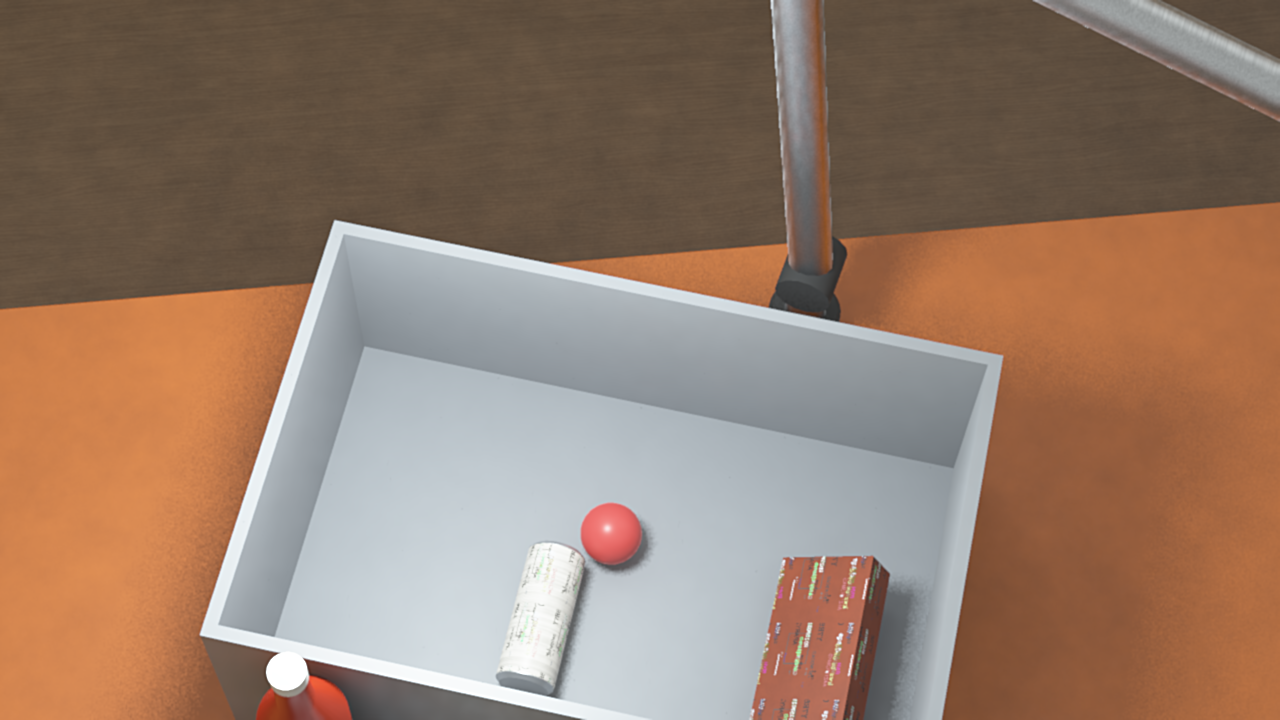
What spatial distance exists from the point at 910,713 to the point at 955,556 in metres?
0.23

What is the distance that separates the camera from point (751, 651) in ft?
7.05

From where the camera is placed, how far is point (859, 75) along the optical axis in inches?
125.51

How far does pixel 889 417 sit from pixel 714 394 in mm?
165

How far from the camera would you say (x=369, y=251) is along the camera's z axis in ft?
6.92

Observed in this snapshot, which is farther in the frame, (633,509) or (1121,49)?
(1121,49)

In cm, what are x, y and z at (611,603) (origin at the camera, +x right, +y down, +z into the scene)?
(-2.6, 22.3, 216.7)

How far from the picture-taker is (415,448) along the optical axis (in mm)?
2234

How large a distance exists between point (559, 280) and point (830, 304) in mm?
323

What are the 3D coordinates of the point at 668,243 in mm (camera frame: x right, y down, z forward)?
(37, -151, 3064)

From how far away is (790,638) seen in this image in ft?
6.92

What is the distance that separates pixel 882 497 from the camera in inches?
87.41

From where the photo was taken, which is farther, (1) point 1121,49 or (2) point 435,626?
(1) point 1121,49

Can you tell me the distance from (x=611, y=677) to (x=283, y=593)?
308 mm

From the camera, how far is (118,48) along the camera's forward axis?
3185mm

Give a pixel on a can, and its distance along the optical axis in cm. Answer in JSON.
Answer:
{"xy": [541, 618], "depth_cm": 210.3}

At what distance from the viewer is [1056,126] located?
3.16m

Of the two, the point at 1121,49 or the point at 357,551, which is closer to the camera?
the point at 357,551
